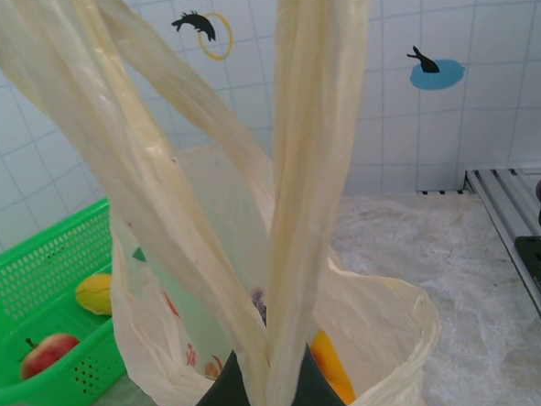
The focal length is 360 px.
Which one is farther, camera-wise: the point at (443, 92) or the point at (500, 371)?
1. the point at (500, 371) 2. the point at (443, 92)
2

What's the distance to the point at (524, 247) from the camera position?
1. 222mm 2. 474mm
2

How far apart are the point at (500, 371) and the point at (298, 361) in real space, point to point?
1. 721mm 2. 2644mm 3. 1381mm 4. 376mm
4

The point at (13, 142) vs the point at (96, 280), which is nearer the lens?
1. the point at (96, 280) 2. the point at (13, 142)
1

At what distance from the camera does the point at (506, 109) appear?
1. 895mm 2. 612mm 3. 418mm
2

Tell me the distance between the point at (96, 280) and the point at (506, 109).
1. 1048mm 2. 702mm
2

